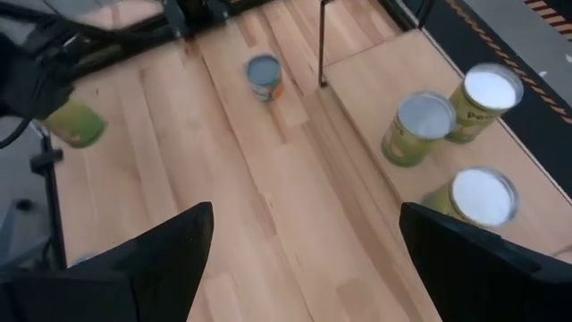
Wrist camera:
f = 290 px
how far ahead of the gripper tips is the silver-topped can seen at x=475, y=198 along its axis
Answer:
The axial distance from the jaws to the silver-topped can seen at x=475, y=198 is 0.185 metres.
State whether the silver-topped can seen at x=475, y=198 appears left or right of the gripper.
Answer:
In the photo, the silver-topped can seen at x=475, y=198 is found to the right of the gripper.
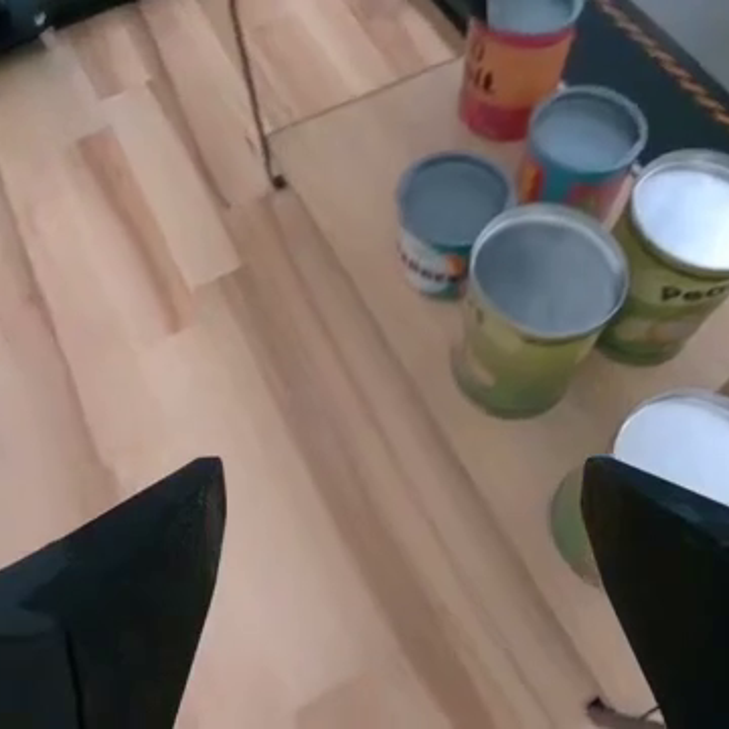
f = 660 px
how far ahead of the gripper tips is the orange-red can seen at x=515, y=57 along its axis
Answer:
The axial distance from the jaws to the orange-red can seen at x=515, y=57 is 0.329 metres.
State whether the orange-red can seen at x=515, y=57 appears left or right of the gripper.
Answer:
In the photo, the orange-red can seen at x=515, y=57 is found to the right of the gripper.
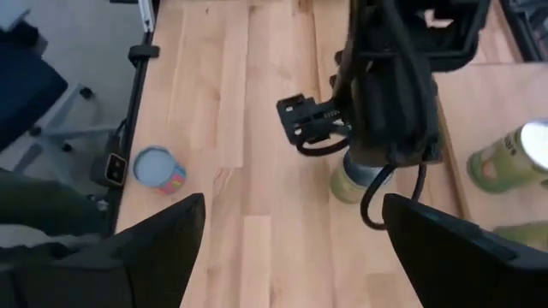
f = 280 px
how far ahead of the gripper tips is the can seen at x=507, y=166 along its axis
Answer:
The axial distance from the jaws to the can seen at x=507, y=166 is 0.217 metres.
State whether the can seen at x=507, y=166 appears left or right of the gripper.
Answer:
In the photo, the can seen at x=507, y=166 is found to the right of the gripper.
